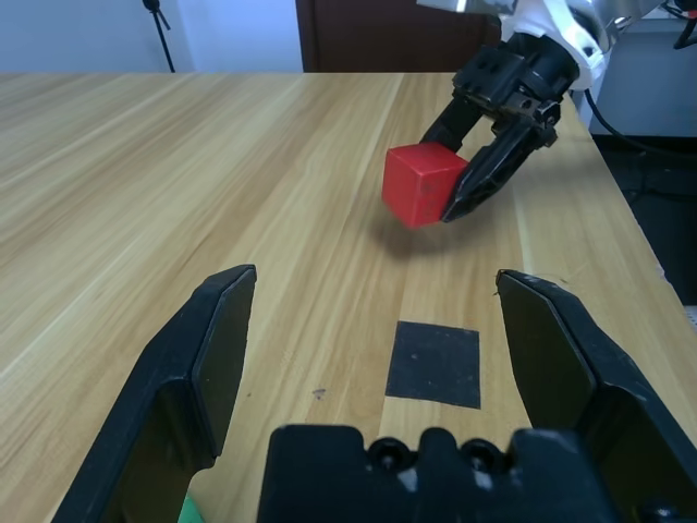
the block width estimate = 5.0 cm
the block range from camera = 26.9 cm
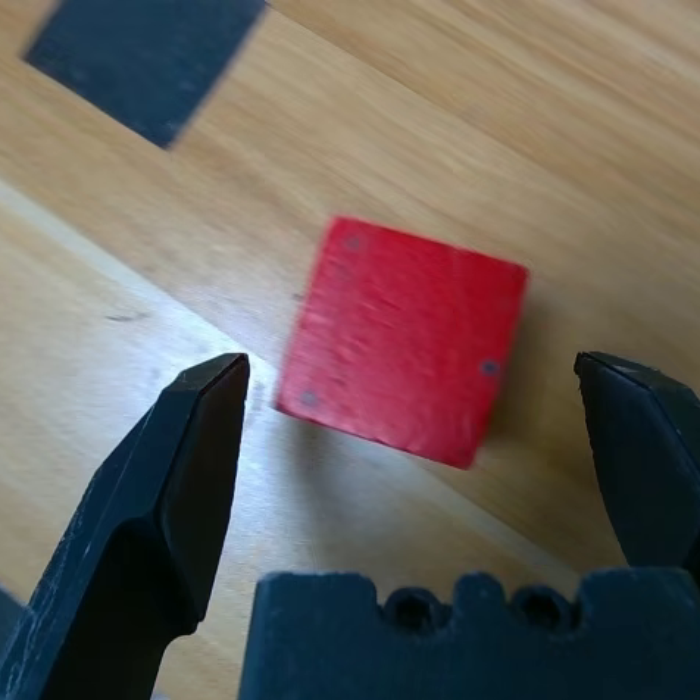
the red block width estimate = 4.0 cm
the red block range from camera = 10.9 cm
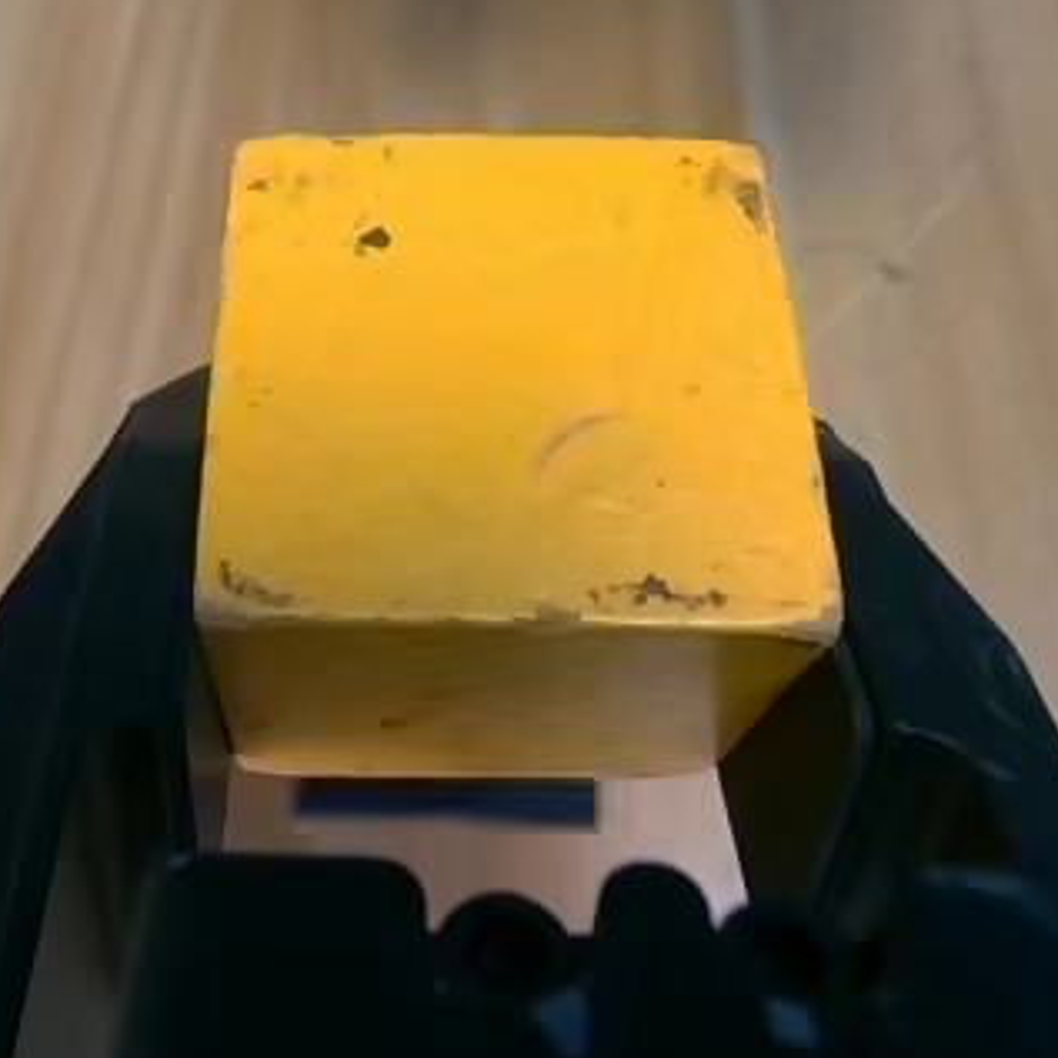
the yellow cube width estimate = 4.1 cm
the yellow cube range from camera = 8.8 cm
